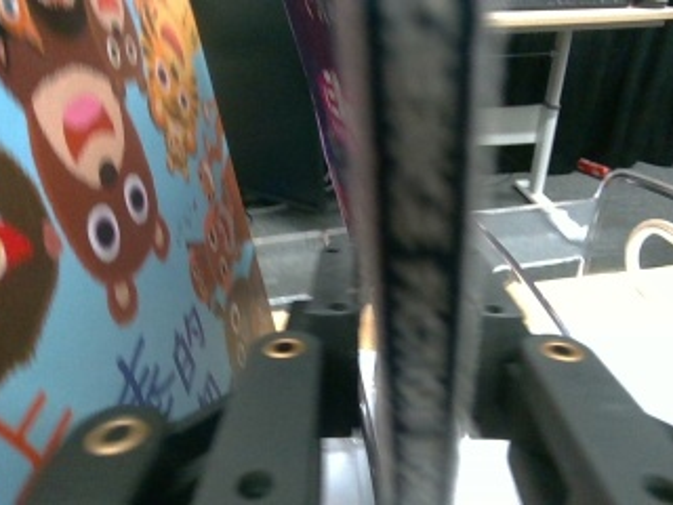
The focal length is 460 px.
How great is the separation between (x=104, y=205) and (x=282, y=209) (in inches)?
71.91

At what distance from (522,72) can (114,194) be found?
6.164 feet

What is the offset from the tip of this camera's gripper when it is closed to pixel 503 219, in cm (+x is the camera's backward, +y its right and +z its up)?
(-13.0, 7.7, 2.5)

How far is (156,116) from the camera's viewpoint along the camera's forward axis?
135 millimetres

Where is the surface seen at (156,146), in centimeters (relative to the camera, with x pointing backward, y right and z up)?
(-13.3, -5.2, 3.1)

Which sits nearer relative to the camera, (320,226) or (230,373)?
(230,373)

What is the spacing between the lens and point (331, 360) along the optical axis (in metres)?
0.079

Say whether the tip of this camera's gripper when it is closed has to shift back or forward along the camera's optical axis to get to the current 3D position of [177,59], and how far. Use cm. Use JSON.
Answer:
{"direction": "forward", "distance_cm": 4.3}

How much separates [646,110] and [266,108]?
5.449ft

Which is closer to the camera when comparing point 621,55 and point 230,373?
point 230,373

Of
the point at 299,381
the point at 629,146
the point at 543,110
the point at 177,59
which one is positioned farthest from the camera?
the point at 629,146

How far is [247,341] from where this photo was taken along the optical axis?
0.205 metres

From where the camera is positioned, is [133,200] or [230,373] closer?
[133,200]

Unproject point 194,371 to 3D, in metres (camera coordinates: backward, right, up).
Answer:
(-0.146, -0.045, -0.038)

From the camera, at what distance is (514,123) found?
176.2 centimetres

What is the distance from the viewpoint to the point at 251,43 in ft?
4.851

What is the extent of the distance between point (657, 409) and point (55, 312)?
1.075 feet

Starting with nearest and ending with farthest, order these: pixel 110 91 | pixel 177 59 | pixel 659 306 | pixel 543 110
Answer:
pixel 110 91 < pixel 177 59 < pixel 659 306 < pixel 543 110

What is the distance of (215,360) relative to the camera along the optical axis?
164 millimetres

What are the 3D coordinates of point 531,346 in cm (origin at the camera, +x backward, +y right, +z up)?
(-7.1, 3.1, -1.5)

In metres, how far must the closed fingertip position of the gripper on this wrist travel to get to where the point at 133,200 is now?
0.068

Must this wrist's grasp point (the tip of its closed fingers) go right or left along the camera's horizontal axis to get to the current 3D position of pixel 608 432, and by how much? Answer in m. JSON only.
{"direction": "right", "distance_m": 0.018}

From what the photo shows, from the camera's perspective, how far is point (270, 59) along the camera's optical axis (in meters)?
1.460

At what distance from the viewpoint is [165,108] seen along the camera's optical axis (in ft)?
0.465

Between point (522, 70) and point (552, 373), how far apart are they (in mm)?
1896

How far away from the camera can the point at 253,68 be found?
1.520 metres

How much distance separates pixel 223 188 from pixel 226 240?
0.022 m
